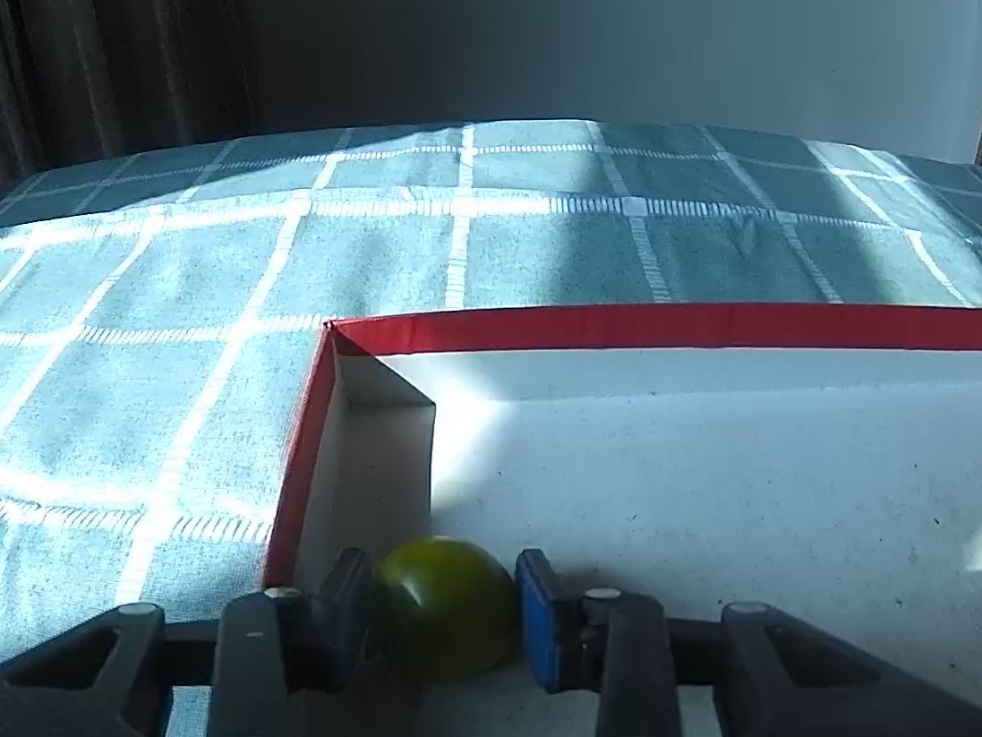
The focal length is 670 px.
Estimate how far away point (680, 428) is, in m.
0.216
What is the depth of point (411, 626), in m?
0.136
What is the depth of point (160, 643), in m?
0.088
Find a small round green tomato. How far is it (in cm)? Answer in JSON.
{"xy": [446, 608], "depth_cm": 13.5}
